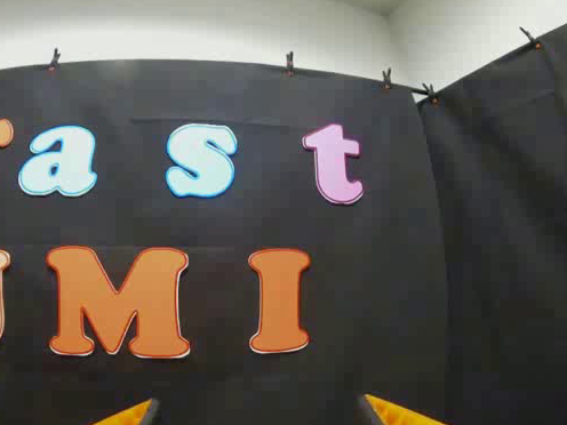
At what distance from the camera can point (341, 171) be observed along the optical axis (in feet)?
3.55

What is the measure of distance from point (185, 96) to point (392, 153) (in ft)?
2.20

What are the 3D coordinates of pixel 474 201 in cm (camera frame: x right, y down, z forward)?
(59.5, -5.2, 106.0)

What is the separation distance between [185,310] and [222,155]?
0.47 m

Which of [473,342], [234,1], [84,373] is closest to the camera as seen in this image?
[84,373]

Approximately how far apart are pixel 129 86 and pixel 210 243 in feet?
2.00

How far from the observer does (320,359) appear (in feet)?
2.90

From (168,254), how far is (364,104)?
84.8cm

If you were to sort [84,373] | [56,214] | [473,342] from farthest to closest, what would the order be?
1. [473,342]
2. [56,214]
3. [84,373]

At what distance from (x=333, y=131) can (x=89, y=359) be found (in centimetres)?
99.0

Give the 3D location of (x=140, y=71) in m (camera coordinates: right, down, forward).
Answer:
(-0.432, -0.518, 1.034)

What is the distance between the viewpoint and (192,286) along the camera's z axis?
2.794 ft

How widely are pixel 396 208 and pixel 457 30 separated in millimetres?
1549

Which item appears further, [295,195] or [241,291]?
[295,195]

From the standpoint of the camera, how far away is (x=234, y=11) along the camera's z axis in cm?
193.1

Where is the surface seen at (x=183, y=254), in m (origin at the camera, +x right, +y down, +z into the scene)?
(-0.239, 0.113, 0.870)

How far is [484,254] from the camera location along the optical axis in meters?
0.99

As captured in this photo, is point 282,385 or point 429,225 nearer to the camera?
point 282,385

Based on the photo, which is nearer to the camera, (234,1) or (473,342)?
(473,342)

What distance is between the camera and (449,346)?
1.00 m

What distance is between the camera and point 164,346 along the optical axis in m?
0.79

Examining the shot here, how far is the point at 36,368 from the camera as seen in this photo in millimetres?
682

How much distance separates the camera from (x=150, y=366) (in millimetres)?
762
